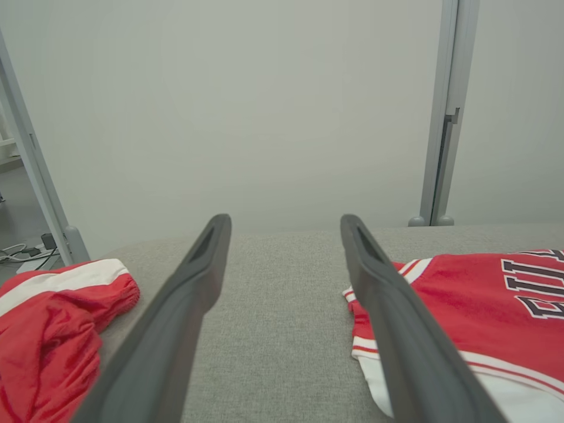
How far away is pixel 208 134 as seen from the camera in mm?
685

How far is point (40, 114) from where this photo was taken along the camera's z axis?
709 mm

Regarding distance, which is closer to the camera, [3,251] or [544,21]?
[544,21]

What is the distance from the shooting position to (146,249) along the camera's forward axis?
467 mm

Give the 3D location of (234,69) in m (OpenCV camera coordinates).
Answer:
(-0.103, -0.310, 0.618)

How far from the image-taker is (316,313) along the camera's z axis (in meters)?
0.281

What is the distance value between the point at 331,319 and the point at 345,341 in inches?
1.07

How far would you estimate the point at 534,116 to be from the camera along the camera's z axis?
1.920ft

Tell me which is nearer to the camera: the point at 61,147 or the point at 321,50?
the point at 321,50

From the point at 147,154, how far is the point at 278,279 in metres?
0.554

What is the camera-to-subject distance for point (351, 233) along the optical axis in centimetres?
9.3

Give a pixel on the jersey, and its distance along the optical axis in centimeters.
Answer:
(536, 305), 22.9 centimeters

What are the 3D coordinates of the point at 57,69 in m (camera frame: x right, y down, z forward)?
(-0.520, -0.330, 0.656)

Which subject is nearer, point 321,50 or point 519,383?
point 519,383

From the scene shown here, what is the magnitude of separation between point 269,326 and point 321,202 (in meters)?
0.486

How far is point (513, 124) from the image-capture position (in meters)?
0.598

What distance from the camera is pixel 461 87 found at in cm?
58.3

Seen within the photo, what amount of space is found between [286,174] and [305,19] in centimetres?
33.2
